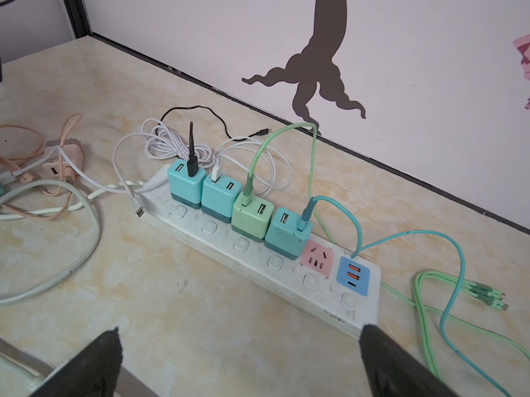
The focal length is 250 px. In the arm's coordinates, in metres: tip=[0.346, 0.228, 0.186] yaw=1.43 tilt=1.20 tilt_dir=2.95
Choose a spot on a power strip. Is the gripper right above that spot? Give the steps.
Power strip: at (255, 257)
Spot straight below the gripper: (214, 396)
Gap right in the image ≈ 0.037 m
Gap up in the image ≈ 0.112 m
Image right, in the arm's axes = (cos(yaw), sin(yaw)) = (cos(1.43), sin(1.43)) = (0.140, 0.990)
Image up, in the arm's axes = (-sin(yaw), cos(yaw)) = (-0.990, 0.140)
Move = gap right × image right + gap up × image up = 0.037 × (0.140, 0.990) + 0.112 × (-0.990, 0.140) = (-0.106, 0.052) m
Target = tip + move = (0.346, 0.228) + (-0.106, 0.052) = (0.240, 0.280) m
Length of the move = √((-0.106)² + 0.052²) = 0.118 m
Lined up (within 0.02 m)? 0.118 ≥ 0.02, so no
